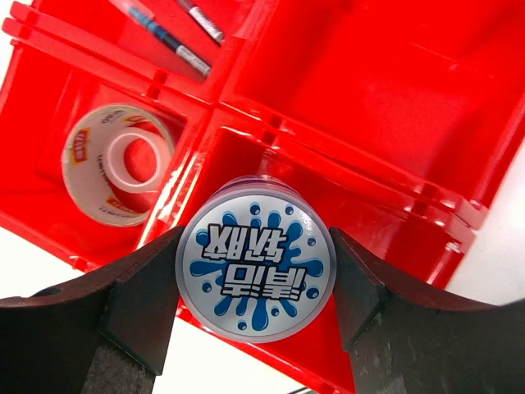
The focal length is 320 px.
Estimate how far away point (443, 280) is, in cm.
19.9
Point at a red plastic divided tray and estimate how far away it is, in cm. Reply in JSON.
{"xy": [381, 106], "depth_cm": 24.1}
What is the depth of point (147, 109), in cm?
24.0
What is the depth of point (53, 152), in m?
0.27
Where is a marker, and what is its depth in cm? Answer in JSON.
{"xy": [186, 53], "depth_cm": 25.0}
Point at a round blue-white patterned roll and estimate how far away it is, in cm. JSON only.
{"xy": [256, 258], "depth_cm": 12.5}
